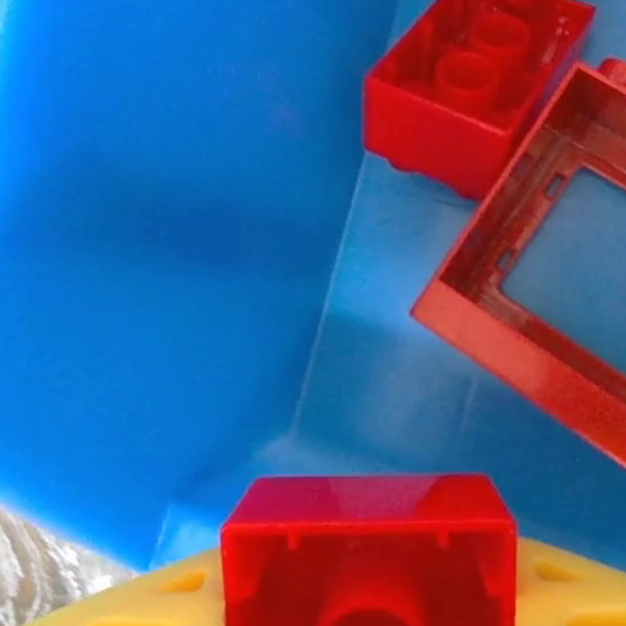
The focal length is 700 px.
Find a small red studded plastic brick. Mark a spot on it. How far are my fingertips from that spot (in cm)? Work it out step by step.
Where the fingertips would meet: pixel (369, 578), depth ≈ 9.3 cm
Small red studded plastic brick: pixel (452, 96), depth ≈ 13.6 cm
Ahead = object depth − fingertip depth = 13.6 − 9.3 = 4.3 cm
Right of the fingertips ≈ 1.7 cm
Down from the fingertips ≈ -7.8 cm
Straight-line distance = √(ahead² + right² + down²) = √(4.3² + 1.7² + (-7.8)²) = 9.1 cm
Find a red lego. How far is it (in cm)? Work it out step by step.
Location: (372, 585)
Opposite edges: (226, 608), (514, 608)
Size in pixels = 514 − 226 = 288 px
Real size ≈ 2.8 cm
Distance from the camera = focal length × real size / size in pixels = 700 × 2.8 / 288 = 6.8 cm
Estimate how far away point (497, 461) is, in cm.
16.4
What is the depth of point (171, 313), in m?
0.117
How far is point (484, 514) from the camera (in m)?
0.070
